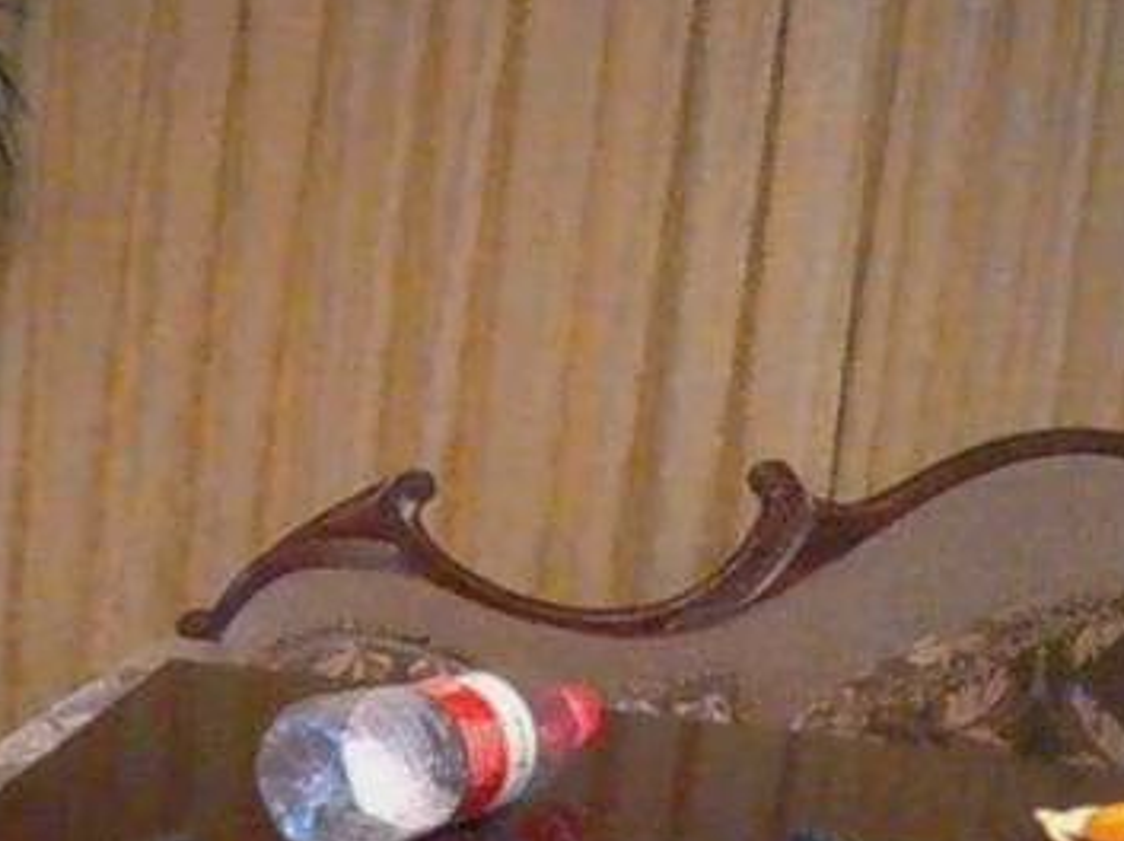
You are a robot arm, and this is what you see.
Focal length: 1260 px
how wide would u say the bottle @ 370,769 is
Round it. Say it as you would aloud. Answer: six centimetres
